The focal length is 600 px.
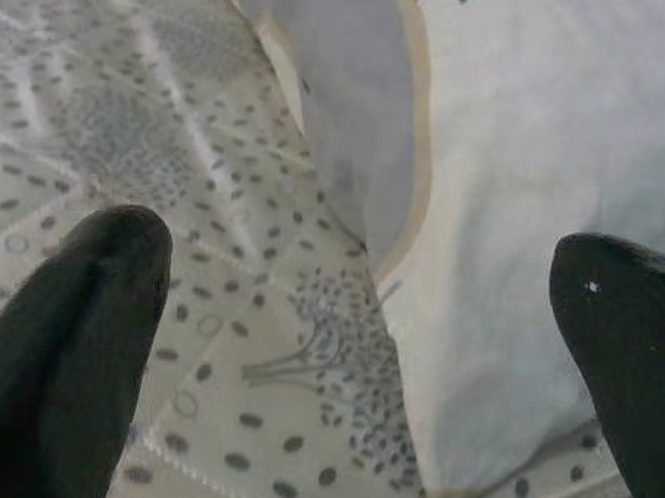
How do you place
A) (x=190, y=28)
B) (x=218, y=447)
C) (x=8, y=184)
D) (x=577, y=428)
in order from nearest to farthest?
(x=218, y=447)
(x=577, y=428)
(x=8, y=184)
(x=190, y=28)

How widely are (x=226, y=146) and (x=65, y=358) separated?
292mm

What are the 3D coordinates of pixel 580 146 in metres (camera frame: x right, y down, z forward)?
(0.091, -0.038, 0.219)

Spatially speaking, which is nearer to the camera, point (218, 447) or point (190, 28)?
point (218, 447)

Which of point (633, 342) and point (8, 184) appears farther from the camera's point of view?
point (8, 184)

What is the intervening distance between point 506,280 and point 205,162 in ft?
0.601

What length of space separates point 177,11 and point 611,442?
1.478ft

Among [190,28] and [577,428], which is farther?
[190,28]

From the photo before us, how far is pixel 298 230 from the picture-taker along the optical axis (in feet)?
1.015

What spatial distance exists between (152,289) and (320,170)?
0.735ft

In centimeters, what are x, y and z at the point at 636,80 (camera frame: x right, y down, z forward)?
(11.6, -6.4, 22.6)

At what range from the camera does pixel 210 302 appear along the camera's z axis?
259mm

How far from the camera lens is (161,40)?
16.20 inches

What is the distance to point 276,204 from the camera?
12.58 inches

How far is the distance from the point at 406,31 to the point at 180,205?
0.448 ft

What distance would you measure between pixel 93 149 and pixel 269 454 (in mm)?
186

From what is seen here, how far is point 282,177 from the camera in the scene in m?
0.339

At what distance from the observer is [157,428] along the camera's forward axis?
213 millimetres

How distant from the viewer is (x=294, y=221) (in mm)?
313

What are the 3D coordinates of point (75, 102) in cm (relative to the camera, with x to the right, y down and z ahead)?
(-14.5, -8.3, 33.4)

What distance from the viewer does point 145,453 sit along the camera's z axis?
0.675ft

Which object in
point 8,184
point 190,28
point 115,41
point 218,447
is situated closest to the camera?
point 218,447

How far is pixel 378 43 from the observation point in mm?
267
